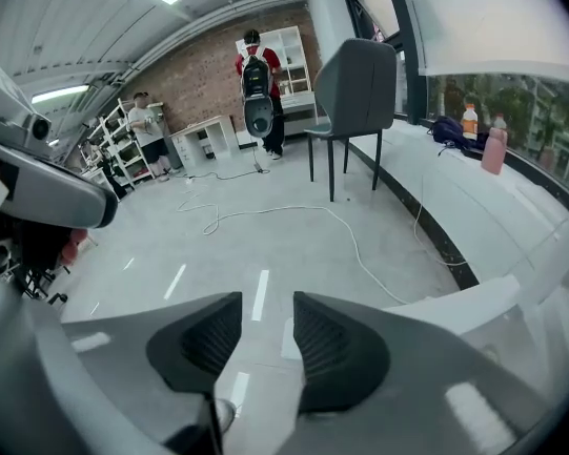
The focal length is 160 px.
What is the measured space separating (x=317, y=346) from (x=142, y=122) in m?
3.27

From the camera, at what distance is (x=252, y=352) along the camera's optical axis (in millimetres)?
433

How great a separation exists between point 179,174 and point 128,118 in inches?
55.81

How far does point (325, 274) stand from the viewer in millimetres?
624

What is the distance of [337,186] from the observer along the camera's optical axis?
1155 mm

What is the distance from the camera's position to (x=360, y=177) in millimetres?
1215

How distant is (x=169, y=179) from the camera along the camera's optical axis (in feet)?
7.80

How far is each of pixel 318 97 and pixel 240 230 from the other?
81.0 cm

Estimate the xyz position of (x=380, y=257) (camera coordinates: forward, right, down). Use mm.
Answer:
(633, 407, 133)

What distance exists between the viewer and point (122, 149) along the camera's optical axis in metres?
2.46

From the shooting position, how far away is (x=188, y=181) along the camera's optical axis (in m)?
1.90

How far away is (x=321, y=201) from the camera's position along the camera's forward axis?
3.387ft

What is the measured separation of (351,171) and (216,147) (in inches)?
103.56

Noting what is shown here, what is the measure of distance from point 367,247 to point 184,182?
7.771ft

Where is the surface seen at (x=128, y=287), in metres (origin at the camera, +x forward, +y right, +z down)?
(0.639, -0.876, 0.374)

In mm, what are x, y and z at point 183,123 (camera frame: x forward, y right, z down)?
(2677, -2231, -2330)

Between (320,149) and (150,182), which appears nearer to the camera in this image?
(320,149)

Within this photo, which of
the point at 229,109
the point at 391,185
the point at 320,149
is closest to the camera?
the point at 391,185

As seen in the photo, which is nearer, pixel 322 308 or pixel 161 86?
pixel 322 308

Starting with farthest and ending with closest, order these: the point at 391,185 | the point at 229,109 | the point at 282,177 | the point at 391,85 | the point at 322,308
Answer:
the point at 229,109, the point at 282,177, the point at 391,185, the point at 391,85, the point at 322,308

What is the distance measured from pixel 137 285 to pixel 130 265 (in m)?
0.26

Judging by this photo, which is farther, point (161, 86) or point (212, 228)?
point (161, 86)

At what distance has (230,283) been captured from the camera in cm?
64.7
